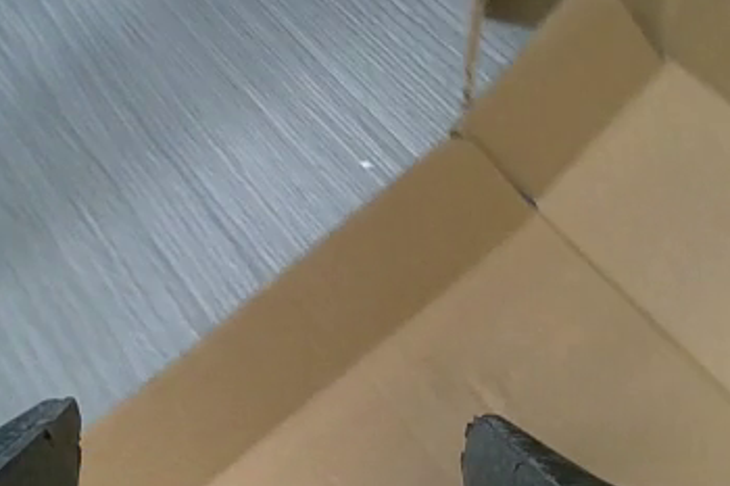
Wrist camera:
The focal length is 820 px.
Distance from the claw tips to the box near (616,268) is estimated at 15.2 centimeters.
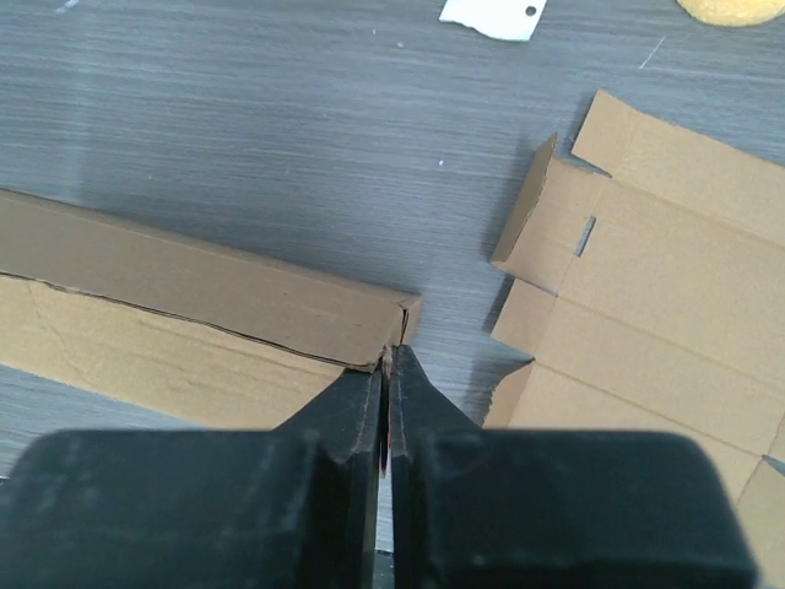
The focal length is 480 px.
Distance from the claw tips to the cardboard near (209,334) is estimated at 5.7 centimeters.
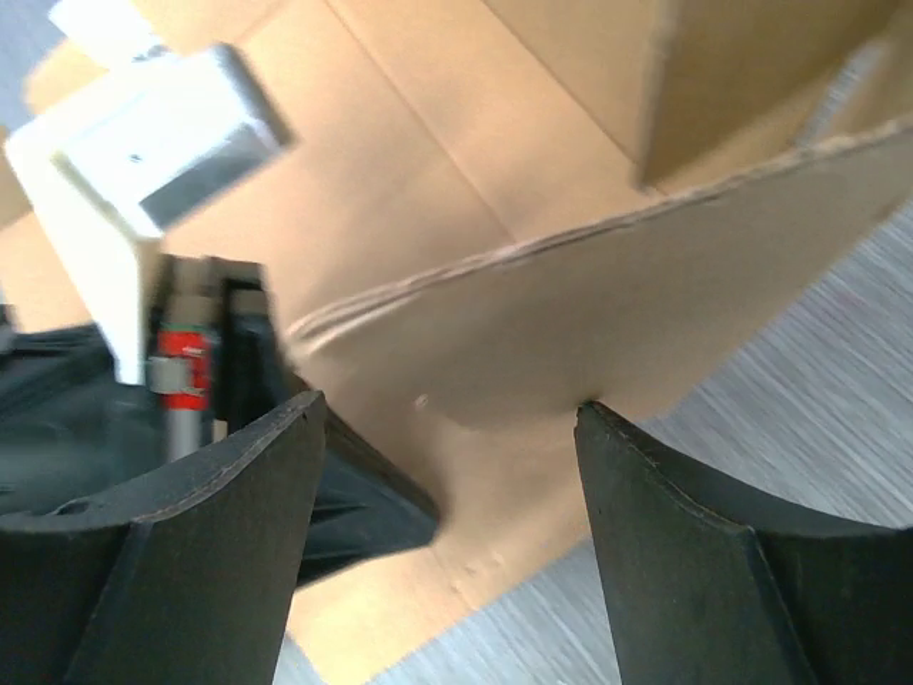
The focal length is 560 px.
Distance from the claw tips to the white paper tag near (109,29) is estimated at 13.0 centimeters.
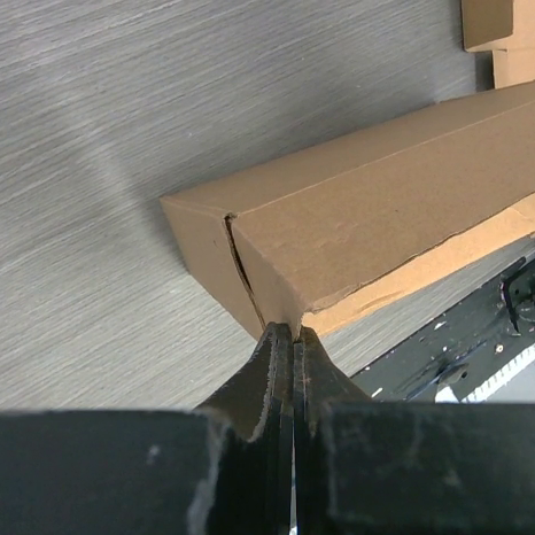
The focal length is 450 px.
Distance from the claw tips to the cardboard near (322,234) is estimated at 3.5 centimeters.
